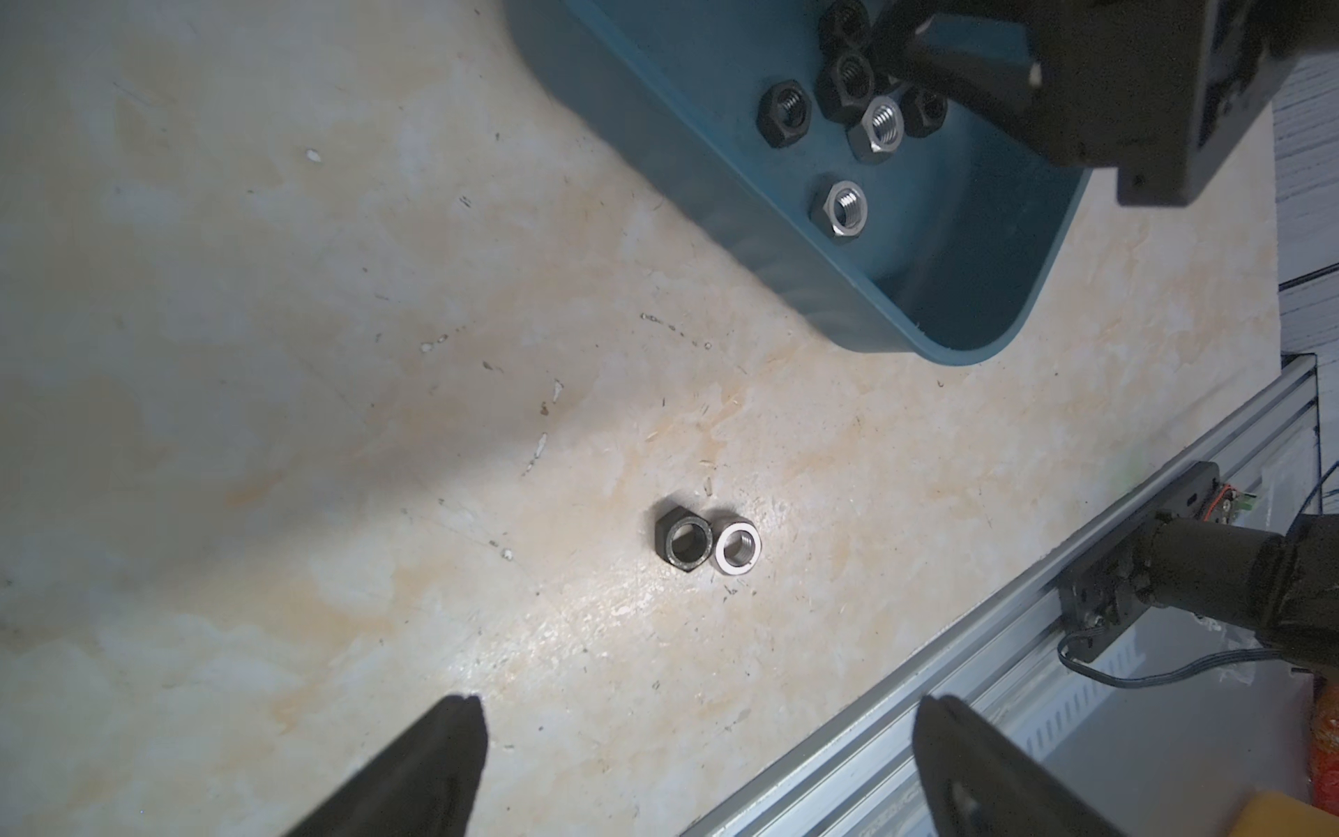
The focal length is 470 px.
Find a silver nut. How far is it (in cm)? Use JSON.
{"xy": [876, 134], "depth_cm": 23.2}
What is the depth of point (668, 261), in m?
0.203
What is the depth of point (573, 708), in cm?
20.4
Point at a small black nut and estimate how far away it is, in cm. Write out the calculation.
Pixel: (844, 91)
Edge pixels: (820, 73), (869, 99)
Size in the image = √((869 - 820)² + (99 - 73)²) = 55 px
True size ≈ 2.6 cm
Distance from the camera = focal length · true size / size in the image = 470 · 2.6 / 55 = 22.2 cm
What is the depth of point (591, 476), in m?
0.199
